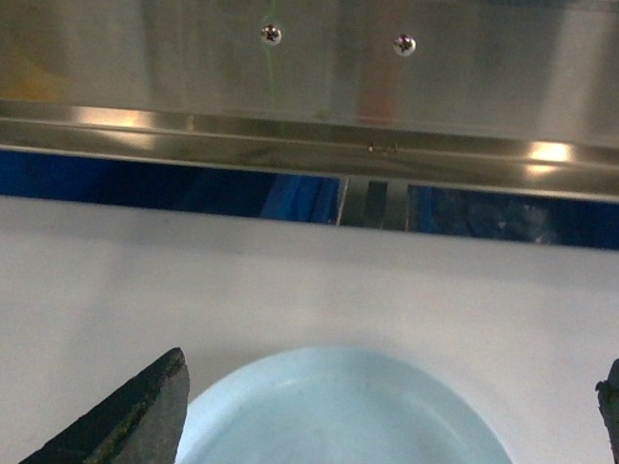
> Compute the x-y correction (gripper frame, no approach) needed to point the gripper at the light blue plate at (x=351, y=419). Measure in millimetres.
left 11 mm; down 124 mm
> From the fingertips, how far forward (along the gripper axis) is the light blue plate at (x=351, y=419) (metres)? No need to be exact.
0.09 m
